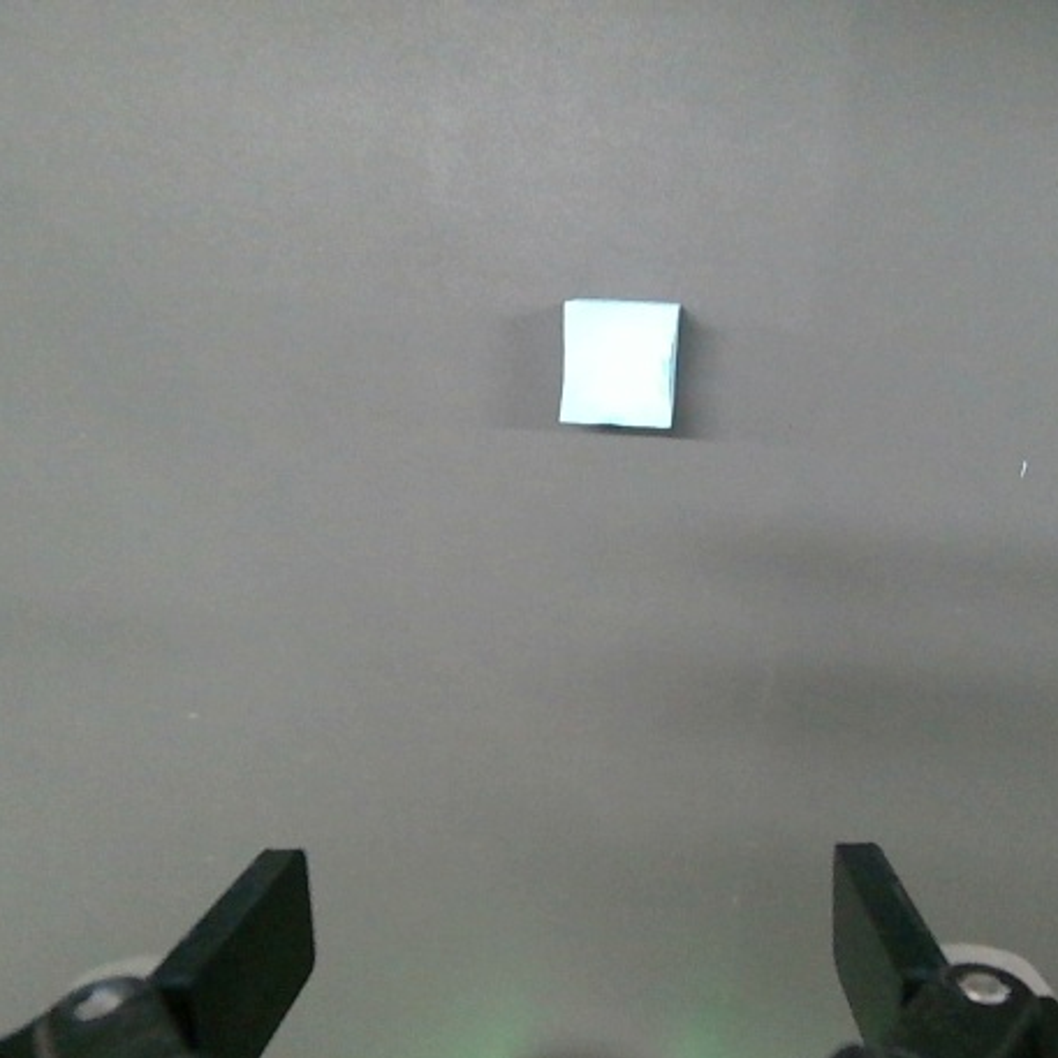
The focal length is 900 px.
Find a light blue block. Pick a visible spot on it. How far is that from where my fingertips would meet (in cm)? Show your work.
Where the fingertips would meet: at (576, 904), depth ≈ 16.4 cm
Light blue block: at (616, 341), depth ≈ 49.9 cm
Ahead = object depth - fingertip depth = 49.9 - 16.4 = 33.5 cm
Right of the fingertips ≈ 0.2 cm
Down from the fingertips ≈ -18.7 cm
Total distance = sqrt(ahead^2 + right^2 + down^2) = sqrt(33.5^2 + 0.2^2 + (-18.7)^2) = 38.4 cm
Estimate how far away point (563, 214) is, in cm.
49.6
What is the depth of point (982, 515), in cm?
52.7
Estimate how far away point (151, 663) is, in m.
0.588
